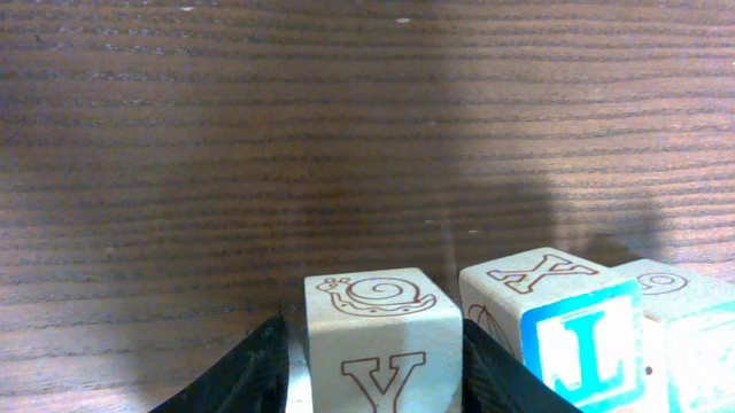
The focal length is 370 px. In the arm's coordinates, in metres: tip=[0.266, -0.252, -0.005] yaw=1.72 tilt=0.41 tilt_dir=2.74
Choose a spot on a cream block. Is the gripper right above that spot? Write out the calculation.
Cream block: pixel (383, 343)
Spot straight below the gripper: (366, 338)
Gap right in the image ≈ -0.001 m
Gap up in the image ≈ 0.008 m
Image right, in the arm's axes = (cos(yaw), sin(yaw)) = (cos(1.72), sin(1.72)) = (-0.149, 0.989)
Image up, in the arm's axes = (-sin(yaw), cos(yaw)) = (-0.989, -0.149)
Move = gap right × image right + gap up × image up = -0.001 × (-0.149, 0.989) + 0.008 × (-0.989, -0.149) = (-0.008, -0.002) m
New position = tip + move = (0.266, -0.252) + (-0.008, -0.002) = (0.258, -0.254) m
Distance to move = √((-0.008)² + (-0.002)²) = 0.008 m
Lined up (within 0.02 m)? 0.008 < 0.02, so yes
